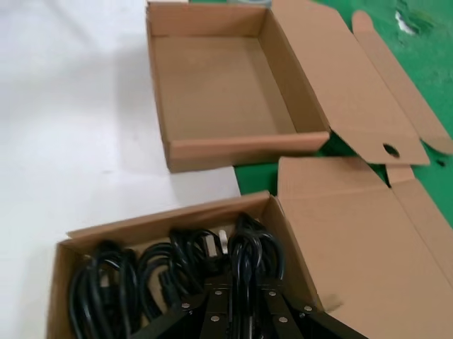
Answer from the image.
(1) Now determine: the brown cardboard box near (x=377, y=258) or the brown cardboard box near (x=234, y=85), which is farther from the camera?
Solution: brown cardboard box near (x=234, y=85)
